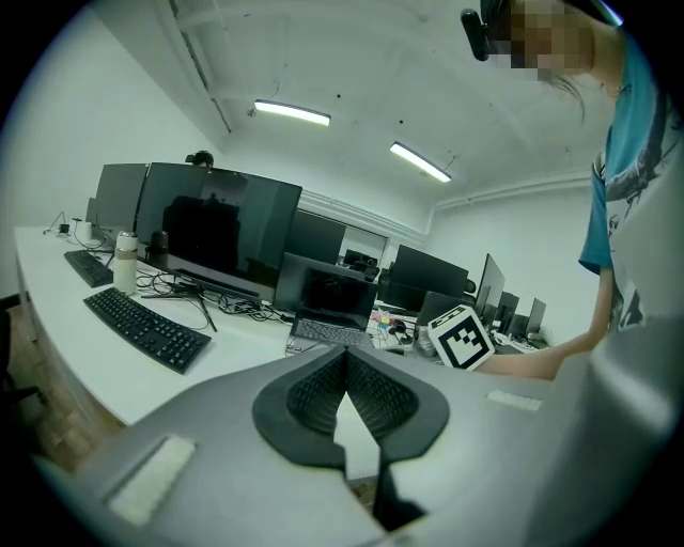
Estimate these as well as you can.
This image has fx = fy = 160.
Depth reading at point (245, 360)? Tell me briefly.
It's about 0.32 m away.
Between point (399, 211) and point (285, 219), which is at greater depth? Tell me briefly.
Point (399, 211), it's more distant.
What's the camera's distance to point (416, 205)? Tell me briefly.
3.31 m.
